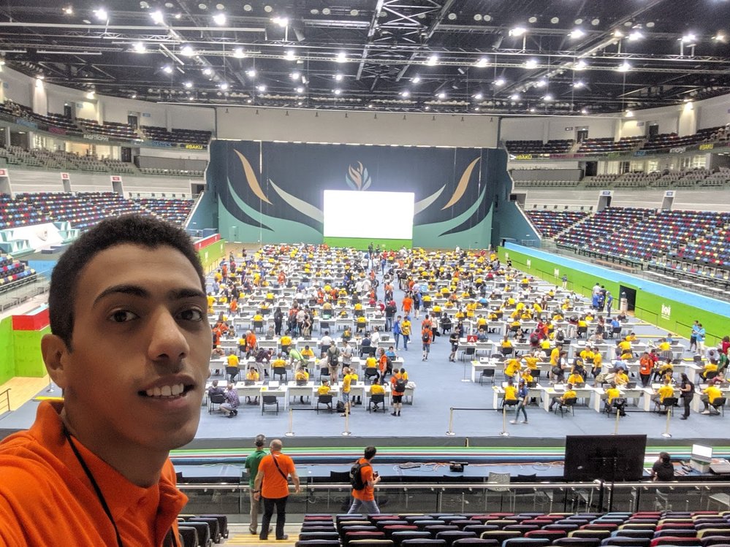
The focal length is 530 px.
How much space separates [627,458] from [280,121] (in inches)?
1660

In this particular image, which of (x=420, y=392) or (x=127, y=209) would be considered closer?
(x=420, y=392)

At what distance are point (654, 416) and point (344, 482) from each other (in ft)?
28.1

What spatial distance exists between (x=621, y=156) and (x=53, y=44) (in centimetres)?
3888

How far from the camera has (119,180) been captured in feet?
137

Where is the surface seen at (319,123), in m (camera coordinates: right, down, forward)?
(-3.92, -12.98, 45.72)

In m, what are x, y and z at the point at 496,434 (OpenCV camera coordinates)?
(2.91, 3.57, 11.68)

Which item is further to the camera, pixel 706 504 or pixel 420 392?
pixel 420 392

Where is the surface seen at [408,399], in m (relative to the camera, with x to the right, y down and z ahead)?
(1.13, 3.26, 13.59)

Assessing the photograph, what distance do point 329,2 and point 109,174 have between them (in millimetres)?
28317

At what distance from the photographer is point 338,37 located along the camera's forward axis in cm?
2420

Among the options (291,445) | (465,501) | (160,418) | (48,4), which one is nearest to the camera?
(160,418)

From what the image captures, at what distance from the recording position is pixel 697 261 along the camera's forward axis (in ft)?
83.1

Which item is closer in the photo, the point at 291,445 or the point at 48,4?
the point at 291,445

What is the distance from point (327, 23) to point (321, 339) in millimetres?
12692

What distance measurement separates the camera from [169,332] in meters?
0.99

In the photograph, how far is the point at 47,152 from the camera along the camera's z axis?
36204 millimetres

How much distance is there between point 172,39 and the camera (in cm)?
2215

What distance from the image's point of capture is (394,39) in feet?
76.0

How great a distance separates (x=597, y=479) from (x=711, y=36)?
71.8ft

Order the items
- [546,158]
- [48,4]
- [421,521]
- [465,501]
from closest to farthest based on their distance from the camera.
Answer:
1. [421,521]
2. [465,501]
3. [48,4]
4. [546,158]

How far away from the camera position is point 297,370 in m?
13.9

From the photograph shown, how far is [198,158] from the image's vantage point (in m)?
45.8
